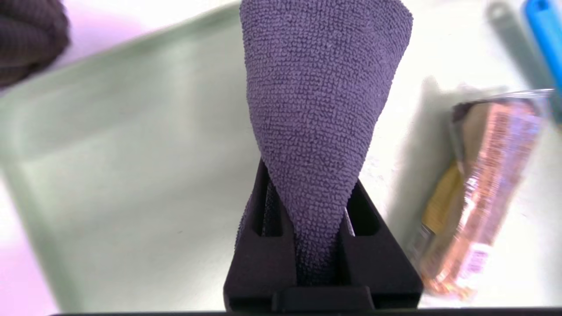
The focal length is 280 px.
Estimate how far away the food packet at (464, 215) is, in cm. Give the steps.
Real size ≈ 11.4 cm
Opposite edges: (439, 296), (504, 94)
Size in pixels = √((504 − 439)² + (296 − 94)²) = 212 px
Depth = focal length × real size ÷ size in pixels = 280 × 11.4 ÷ 212 = 15.1 cm
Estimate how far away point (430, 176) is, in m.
0.178
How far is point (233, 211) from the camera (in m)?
0.181
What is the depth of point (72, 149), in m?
0.179
